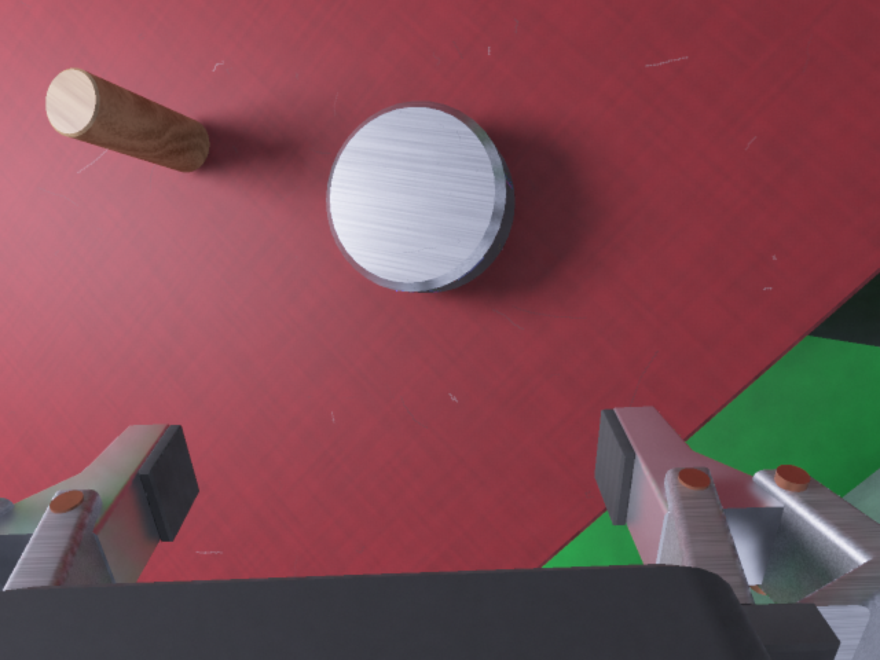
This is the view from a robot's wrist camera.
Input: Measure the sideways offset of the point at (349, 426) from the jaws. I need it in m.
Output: left by 0.036 m
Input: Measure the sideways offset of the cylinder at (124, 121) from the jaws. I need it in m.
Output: left by 0.133 m
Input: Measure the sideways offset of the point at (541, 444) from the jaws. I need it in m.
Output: right by 0.060 m
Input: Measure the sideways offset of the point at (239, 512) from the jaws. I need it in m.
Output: left by 0.102 m
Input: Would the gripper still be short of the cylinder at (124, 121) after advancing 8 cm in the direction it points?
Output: yes
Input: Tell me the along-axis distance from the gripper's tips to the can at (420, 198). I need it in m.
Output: 0.163 m
